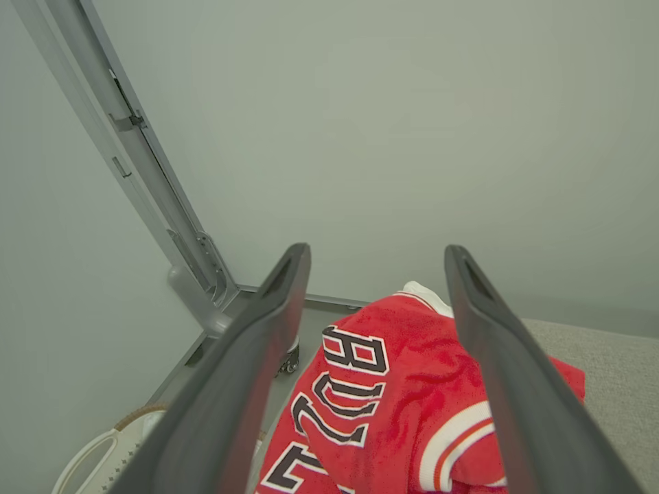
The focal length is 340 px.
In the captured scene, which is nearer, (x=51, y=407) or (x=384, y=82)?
(x=384, y=82)

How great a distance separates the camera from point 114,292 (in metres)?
0.578

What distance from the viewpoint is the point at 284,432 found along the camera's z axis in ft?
0.746

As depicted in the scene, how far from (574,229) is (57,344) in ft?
2.511

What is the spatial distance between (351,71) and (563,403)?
469mm

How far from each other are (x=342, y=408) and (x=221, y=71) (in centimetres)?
50.6

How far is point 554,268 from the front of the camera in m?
0.504

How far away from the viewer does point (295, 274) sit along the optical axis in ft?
0.292

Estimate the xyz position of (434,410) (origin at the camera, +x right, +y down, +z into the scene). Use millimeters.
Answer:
(68, 106, 212)

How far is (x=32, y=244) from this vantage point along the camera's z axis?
46.8 centimetres

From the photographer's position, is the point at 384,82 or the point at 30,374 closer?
the point at 384,82

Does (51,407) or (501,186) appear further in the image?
(51,407)

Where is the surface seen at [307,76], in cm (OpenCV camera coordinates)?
(-3.0, -24.2, 46.9)

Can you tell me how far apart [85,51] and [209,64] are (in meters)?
0.192

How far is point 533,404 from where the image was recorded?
0.059 meters

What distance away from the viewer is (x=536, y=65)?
35.3 cm

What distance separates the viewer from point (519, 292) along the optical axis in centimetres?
56.0

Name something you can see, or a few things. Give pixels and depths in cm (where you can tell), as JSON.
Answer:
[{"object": "small dark wheel", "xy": [290, 366]}, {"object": "grey metal post", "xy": [154, 178], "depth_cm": 65.3}]
